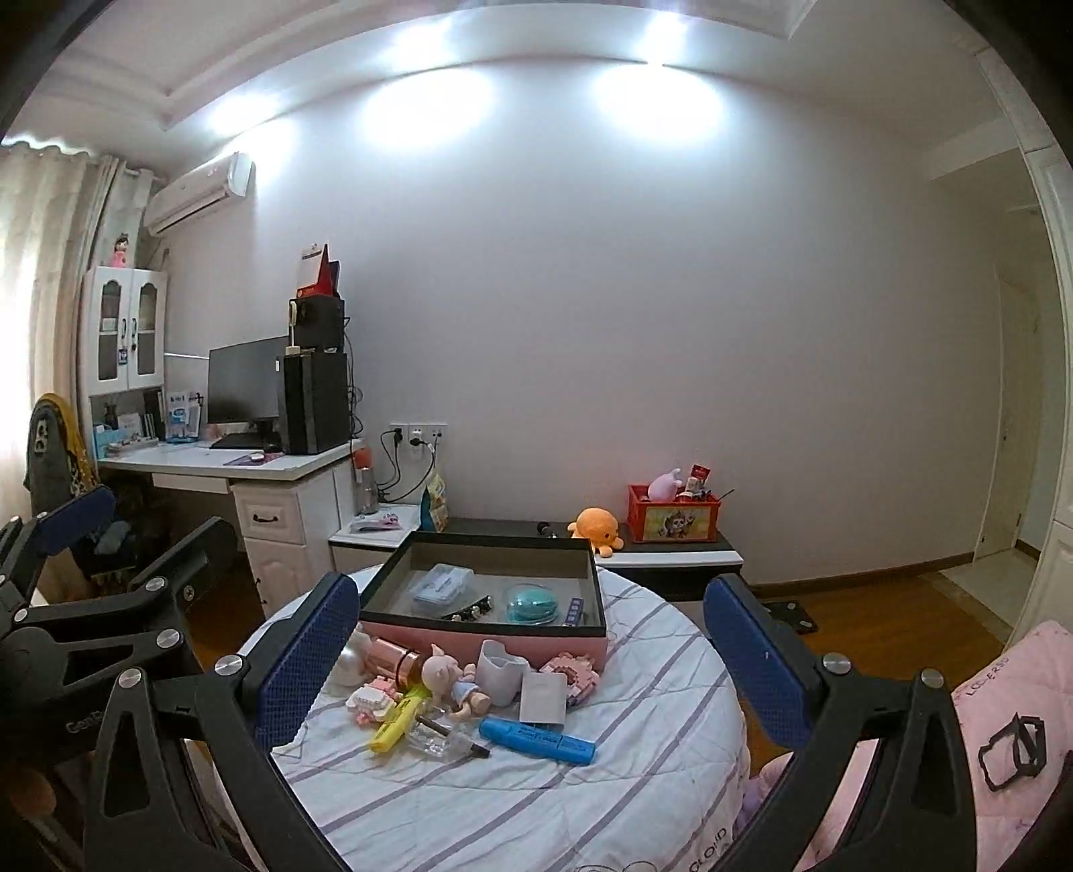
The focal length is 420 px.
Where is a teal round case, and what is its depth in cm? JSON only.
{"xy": [532, 604], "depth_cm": 47.9}
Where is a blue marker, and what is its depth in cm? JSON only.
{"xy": [537, 740], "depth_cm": 28.9}
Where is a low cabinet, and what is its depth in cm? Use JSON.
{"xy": [671, 557], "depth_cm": 132.4}
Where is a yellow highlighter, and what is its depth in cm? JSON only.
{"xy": [398, 723], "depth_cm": 28.9}
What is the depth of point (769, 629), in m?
0.077
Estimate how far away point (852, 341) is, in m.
1.428
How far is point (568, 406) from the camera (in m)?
1.589
